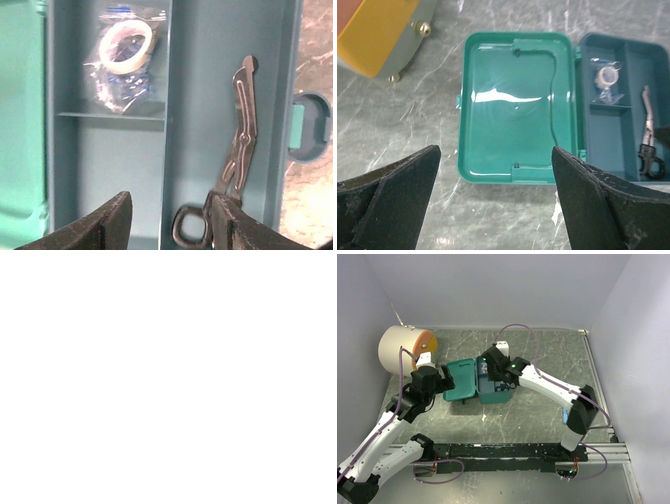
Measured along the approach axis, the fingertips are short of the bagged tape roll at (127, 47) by 9.4 centimetres.
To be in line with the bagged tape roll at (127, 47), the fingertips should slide 3.3 centimetres left.
